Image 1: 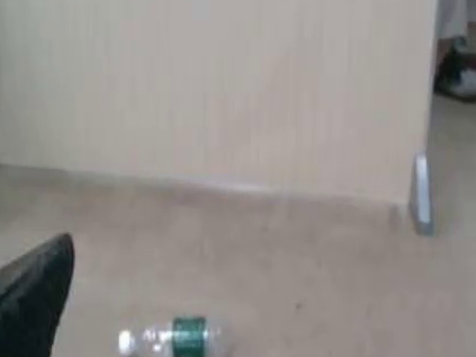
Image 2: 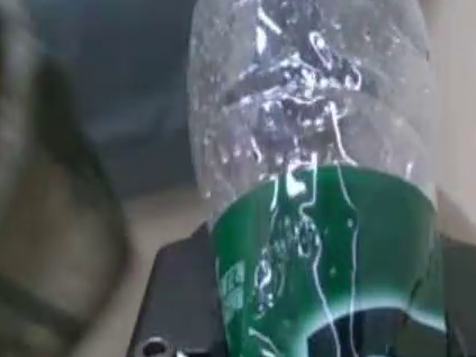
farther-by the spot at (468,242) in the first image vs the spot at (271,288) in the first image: 0.18 m
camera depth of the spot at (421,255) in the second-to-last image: 1.25 m
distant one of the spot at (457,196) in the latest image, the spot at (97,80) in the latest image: the spot at (457,196) in the latest image
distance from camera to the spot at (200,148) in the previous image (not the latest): 1.54 m
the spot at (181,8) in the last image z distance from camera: 0.79 m
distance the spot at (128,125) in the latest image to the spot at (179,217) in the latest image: 0.13 m
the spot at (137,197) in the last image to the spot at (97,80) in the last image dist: 0.18 m
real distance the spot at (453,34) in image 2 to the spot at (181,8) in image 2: 0.42 m
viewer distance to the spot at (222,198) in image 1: 1.48 m
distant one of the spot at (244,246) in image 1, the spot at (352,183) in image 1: the spot at (352,183) in image 1
